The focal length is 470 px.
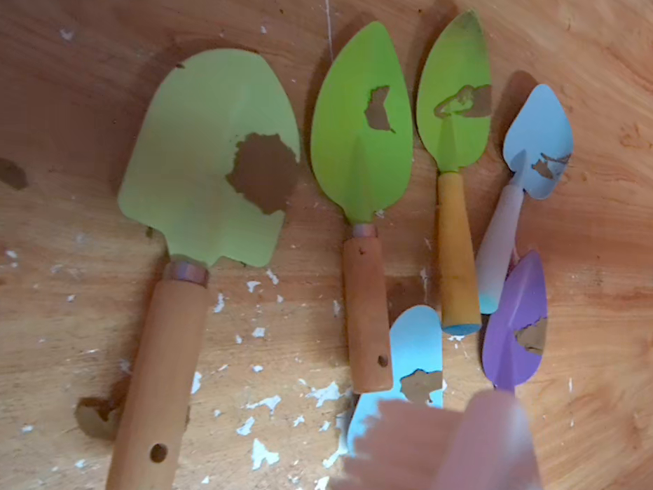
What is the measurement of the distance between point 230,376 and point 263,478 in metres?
0.053

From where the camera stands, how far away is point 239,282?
0.826ft

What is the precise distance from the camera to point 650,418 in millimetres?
476

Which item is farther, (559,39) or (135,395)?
(559,39)

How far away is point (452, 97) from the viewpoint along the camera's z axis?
1.071 feet

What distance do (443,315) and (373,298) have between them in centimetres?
5.7

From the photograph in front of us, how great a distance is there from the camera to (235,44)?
10.17 inches

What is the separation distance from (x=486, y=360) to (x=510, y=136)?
16.5 cm

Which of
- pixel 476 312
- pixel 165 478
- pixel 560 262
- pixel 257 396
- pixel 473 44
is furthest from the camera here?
pixel 560 262

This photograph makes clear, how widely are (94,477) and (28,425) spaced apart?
32 millimetres

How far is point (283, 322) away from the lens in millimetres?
261

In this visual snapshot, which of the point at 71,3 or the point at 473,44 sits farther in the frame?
the point at 473,44

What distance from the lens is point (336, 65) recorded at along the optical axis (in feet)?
0.901

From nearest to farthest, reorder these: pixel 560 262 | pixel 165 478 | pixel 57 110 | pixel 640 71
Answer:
pixel 165 478
pixel 57 110
pixel 560 262
pixel 640 71

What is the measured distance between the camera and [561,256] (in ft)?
1.303

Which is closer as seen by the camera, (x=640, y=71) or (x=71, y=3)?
(x=71, y=3)

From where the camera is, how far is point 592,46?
0.445 meters

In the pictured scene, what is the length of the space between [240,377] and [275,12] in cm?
17.9

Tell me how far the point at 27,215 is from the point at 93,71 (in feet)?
0.202

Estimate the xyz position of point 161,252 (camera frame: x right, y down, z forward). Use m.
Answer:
(-0.070, 0.004, 0.236)

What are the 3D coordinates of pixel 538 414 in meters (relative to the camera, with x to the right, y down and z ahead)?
(0.181, 0.136, 0.367)

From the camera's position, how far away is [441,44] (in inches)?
12.47

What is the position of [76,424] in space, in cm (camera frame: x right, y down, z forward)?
(-9.6, 6.8, 21.6)
